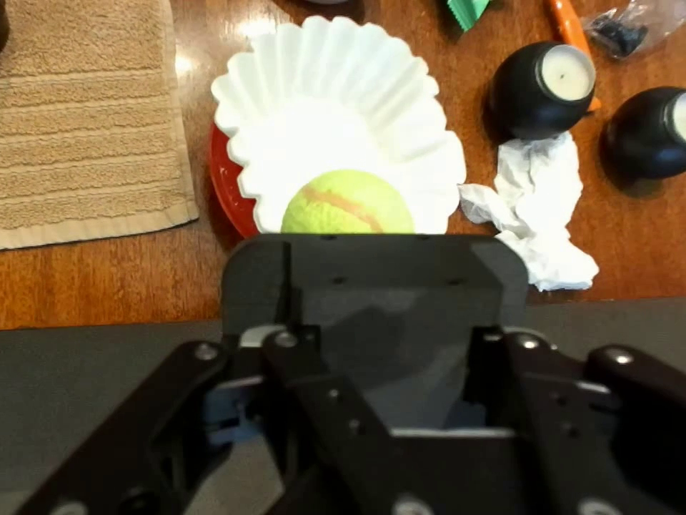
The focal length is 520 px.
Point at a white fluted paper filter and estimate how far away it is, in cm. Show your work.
Position in the image: (331, 86)
Edge pixels: (215, 123), (445, 125)
Size in pixels = √((445 − 215)² + (125 − 123)²) = 230 px
Actual size ≈ 13.1 cm
Distance = focal length × actual size ÷ size in pixels = 520 × 13.1 ÷ 230 = 29.6 cm
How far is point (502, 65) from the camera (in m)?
0.376
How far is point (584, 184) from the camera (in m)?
0.407
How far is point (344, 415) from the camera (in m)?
0.091
